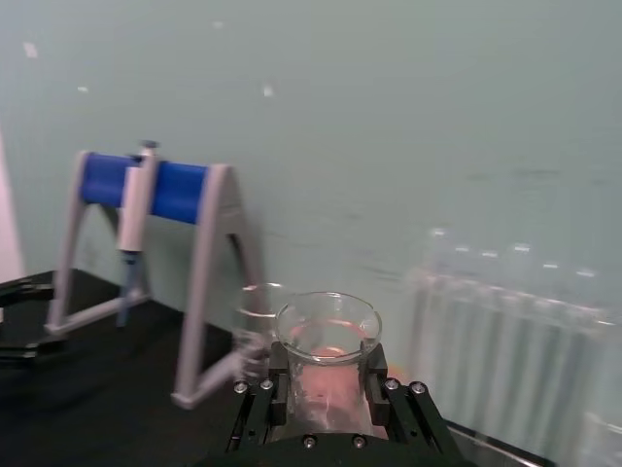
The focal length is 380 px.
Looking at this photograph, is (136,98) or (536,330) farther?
(136,98)

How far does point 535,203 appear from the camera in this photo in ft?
1.140

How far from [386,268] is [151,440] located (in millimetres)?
311

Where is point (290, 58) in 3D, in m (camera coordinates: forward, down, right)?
(0.453, -0.208, -0.022)

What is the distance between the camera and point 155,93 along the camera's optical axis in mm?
597

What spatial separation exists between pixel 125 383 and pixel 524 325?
0.461 metres

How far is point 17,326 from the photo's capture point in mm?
601

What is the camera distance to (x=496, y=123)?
1.150ft

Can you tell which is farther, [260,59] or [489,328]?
[260,59]

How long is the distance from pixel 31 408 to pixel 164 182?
29.6 cm

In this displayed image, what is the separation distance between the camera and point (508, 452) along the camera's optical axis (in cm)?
39.3

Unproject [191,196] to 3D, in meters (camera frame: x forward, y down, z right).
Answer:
(0.451, -0.044, -0.138)

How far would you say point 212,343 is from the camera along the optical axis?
0.572 metres

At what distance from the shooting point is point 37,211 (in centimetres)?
90.9

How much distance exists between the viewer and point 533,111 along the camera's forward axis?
333mm

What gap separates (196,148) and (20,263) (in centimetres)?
78.9

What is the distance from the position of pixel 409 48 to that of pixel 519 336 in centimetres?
30.3

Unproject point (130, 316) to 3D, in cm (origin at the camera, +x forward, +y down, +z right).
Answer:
(64.3, 14.0, -30.0)

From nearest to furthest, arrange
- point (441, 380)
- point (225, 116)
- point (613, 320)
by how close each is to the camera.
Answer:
point (613, 320), point (441, 380), point (225, 116)

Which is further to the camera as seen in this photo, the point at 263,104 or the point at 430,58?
the point at 263,104

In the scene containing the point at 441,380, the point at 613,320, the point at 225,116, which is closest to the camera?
the point at 613,320

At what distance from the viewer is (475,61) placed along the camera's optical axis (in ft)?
1.144

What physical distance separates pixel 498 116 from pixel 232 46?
1.107ft
